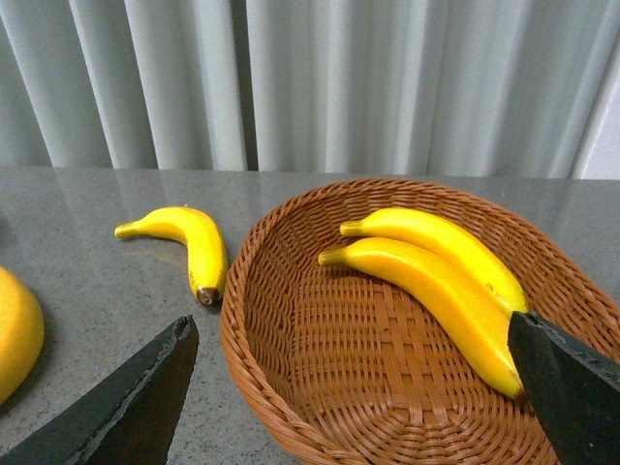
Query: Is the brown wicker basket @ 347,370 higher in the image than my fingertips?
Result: no
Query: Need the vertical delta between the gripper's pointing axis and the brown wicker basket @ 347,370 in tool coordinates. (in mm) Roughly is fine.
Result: 148 down
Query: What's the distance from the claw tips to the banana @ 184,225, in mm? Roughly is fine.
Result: 340
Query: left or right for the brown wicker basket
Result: right
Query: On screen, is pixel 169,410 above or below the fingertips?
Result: below
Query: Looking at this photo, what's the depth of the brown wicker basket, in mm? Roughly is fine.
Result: 272
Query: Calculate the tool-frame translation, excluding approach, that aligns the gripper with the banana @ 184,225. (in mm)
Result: 142 left and 124 down
